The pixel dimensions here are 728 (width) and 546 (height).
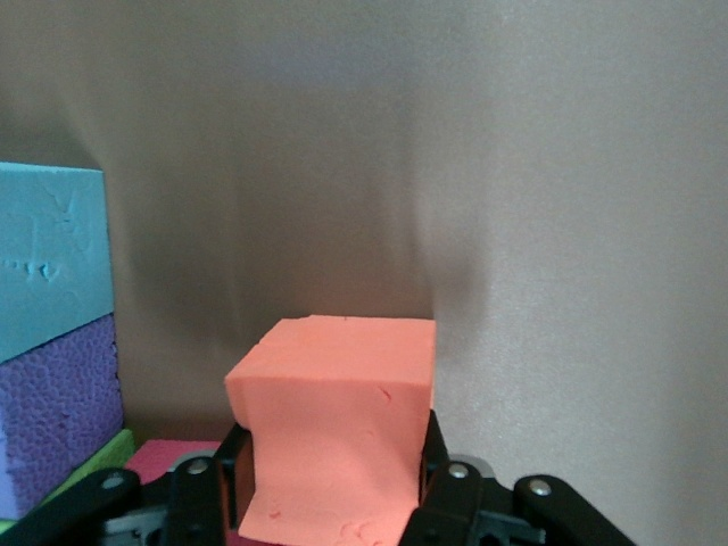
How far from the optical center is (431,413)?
0.155m

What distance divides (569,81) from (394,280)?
9.4 cm

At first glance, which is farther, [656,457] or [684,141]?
[656,457]

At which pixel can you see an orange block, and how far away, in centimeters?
[334,438], 13.0 centimeters

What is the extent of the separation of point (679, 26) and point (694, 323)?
0.343 ft

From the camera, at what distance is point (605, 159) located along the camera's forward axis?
0.156 m

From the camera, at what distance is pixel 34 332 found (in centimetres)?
15.1

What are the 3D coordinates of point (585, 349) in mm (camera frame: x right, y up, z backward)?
(86, -28, -173)

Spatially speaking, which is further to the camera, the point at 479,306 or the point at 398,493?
the point at 479,306

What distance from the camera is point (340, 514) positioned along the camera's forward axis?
0.447 feet

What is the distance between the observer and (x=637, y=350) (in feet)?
0.560

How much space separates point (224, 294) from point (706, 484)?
0.214m

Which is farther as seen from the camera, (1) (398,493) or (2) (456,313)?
(2) (456,313)

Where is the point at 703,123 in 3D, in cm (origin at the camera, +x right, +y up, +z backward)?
(11.5, 5.3, -15.0)

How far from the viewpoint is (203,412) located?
200 millimetres

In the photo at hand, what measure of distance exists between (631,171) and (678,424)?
0.104 metres

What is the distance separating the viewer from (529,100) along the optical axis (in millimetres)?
155

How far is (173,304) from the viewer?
18.9 cm
